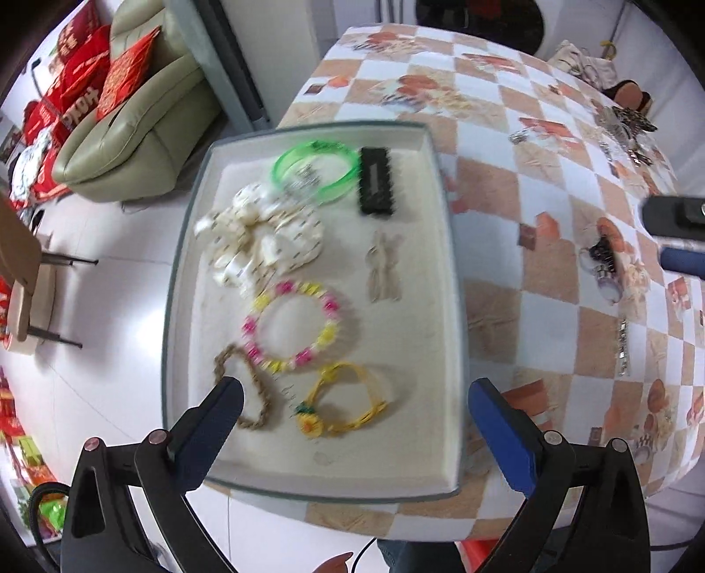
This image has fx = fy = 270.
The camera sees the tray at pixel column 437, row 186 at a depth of 19.0 cm.
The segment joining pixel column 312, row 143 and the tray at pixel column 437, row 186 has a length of 12.6 cm.
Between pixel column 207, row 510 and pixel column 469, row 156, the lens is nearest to pixel column 469, row 156.
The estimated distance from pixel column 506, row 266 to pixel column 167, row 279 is 106.5 cm.
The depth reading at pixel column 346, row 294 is 19.8 cm.
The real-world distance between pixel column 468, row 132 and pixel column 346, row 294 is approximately 22.3 cm.
